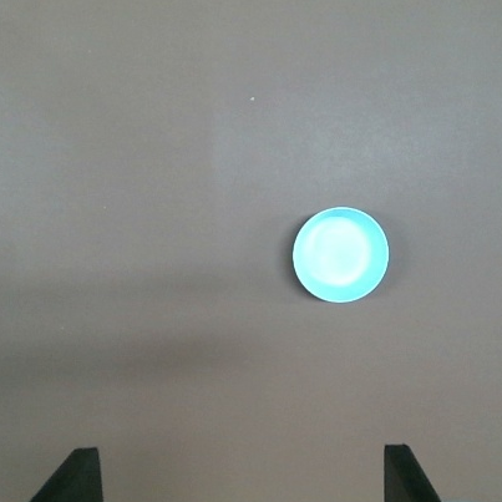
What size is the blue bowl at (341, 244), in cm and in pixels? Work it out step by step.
Real size ≈ 12.1 cm
Opposite edges: (340, 207), (340, 302)
Apparent size = 302 - 207 = 95 px
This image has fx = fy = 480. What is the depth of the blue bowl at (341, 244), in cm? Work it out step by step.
Depth = focal length × real size / apparent size = 480 × 12.1 / 95 = 61.1 cm
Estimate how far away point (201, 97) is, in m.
0.613
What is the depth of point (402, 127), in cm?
61.9
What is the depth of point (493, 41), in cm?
60.2
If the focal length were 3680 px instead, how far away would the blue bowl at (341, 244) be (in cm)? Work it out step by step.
Depth = focal length × real size / apparent size = 3680 × 12.1 / 95 = 468.7 cm
